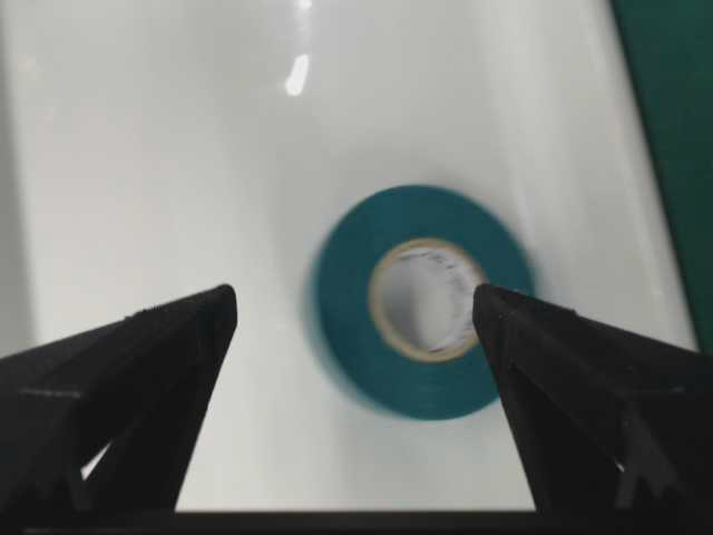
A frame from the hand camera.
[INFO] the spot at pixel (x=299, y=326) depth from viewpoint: 218 mm.
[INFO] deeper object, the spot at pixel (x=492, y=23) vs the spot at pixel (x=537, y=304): The spot at pixel (x=492, y=23).
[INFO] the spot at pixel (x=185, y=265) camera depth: 216 mm.
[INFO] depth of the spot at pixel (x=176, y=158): 223 mm.
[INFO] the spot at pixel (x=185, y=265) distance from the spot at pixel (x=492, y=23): 134 mm.
